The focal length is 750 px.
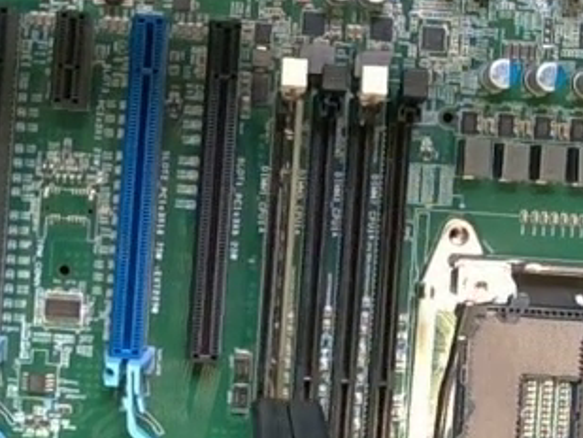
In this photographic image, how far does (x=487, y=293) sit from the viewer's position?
0.696ft

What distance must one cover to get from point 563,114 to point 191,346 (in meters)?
0.12

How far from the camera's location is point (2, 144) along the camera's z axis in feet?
0.64

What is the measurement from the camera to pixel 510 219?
0.697 feet

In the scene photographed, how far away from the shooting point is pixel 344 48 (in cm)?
20.5

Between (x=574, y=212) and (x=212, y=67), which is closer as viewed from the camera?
(x=212, y=67)

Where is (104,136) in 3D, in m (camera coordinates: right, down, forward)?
(-0.051, -0.023, 0.201)

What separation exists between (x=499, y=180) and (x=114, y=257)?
0.11m

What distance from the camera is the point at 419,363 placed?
0.21 metres

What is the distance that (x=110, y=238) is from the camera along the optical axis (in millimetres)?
203

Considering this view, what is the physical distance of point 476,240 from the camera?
0.21m

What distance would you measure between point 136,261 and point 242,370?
4.3cm

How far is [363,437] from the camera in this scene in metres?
0.21

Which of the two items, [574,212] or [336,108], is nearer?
[336,108]

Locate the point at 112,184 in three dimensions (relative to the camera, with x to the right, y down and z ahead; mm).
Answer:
(-49, -10, 202)

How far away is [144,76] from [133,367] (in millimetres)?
76

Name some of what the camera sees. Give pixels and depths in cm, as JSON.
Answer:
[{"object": "bare metal processor socket", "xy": [553, 387], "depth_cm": 21.6}]
